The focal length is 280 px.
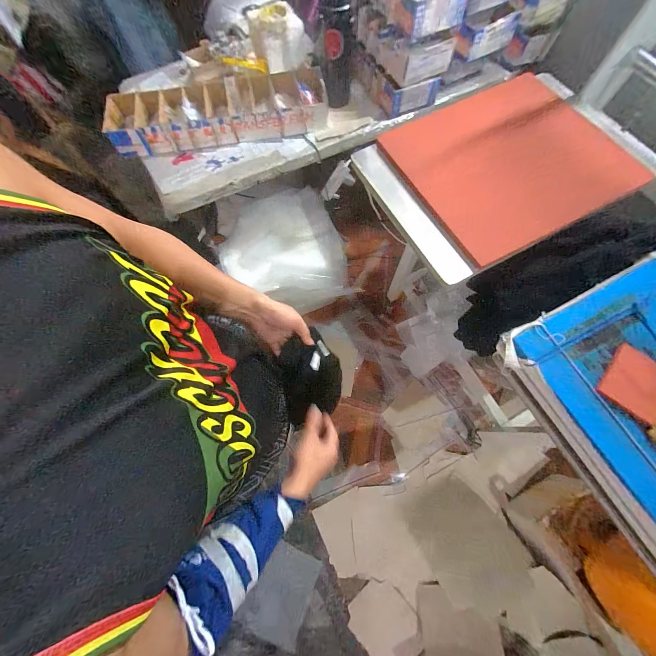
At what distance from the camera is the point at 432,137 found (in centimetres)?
89.8

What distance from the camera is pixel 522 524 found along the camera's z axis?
43.52 inches

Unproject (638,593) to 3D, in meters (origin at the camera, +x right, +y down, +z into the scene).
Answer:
(0.898, 0.767, 0.820)

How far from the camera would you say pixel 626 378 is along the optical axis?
1.408ft

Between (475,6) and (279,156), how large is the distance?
0.691 m

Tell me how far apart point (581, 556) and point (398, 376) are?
0.865m

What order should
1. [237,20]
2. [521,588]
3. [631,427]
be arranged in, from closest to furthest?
1. [631,427]
2. [521,588]
3. [237,20]

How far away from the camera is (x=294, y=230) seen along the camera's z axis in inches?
52.99

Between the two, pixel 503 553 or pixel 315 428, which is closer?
pixel 315 428

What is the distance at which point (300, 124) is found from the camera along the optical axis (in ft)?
2.853

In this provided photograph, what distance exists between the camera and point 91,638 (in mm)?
152

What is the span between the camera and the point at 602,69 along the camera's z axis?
761mm

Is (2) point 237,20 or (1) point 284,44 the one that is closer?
(1) point 284,44

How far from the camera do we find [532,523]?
1093 millimetres

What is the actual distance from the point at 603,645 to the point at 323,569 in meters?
0.960

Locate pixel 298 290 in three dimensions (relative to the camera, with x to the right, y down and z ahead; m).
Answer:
(-0.129, -0.168, 1.260)

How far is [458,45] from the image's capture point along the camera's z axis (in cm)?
84.7

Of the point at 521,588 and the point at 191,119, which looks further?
the point at 521,588

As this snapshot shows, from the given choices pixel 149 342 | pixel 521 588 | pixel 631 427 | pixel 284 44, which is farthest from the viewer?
pixel 521 588

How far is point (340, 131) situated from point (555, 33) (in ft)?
2.559

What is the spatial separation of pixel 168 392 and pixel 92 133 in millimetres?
1024

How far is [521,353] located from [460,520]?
3.677 ft

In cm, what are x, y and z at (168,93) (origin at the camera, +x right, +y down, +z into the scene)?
(-49.3, -72.8, 87.9)
